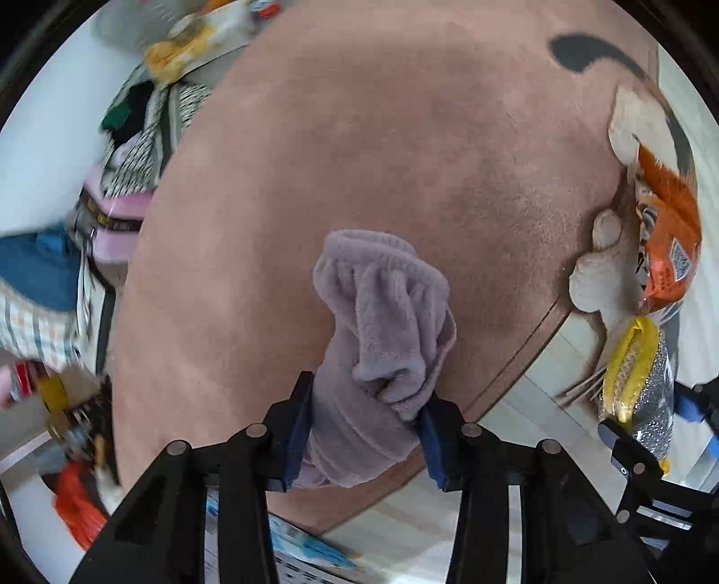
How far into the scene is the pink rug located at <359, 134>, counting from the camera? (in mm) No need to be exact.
96 millimeters
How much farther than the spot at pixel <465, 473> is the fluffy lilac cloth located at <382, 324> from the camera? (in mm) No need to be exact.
23 millimeters
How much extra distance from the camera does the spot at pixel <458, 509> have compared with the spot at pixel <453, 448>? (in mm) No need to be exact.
54 millimeters
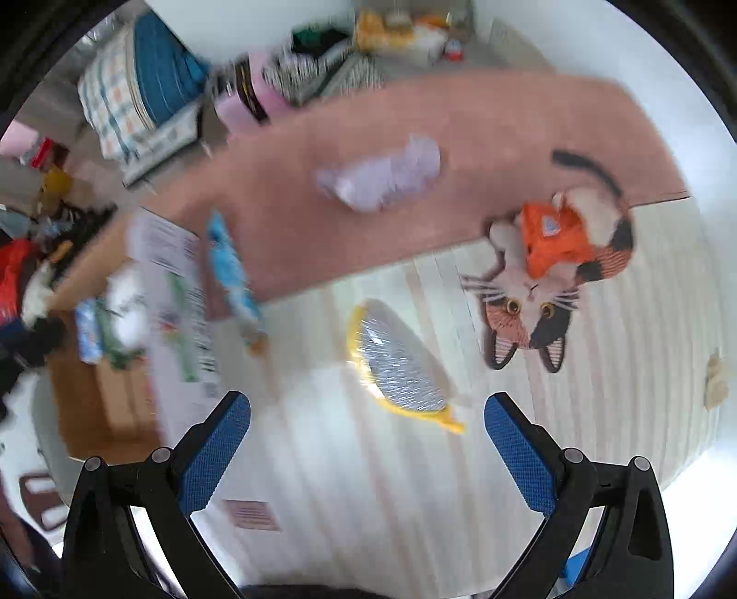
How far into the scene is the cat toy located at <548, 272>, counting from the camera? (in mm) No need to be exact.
238 millimeters
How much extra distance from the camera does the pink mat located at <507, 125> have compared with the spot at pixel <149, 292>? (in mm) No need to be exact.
59 millimeters
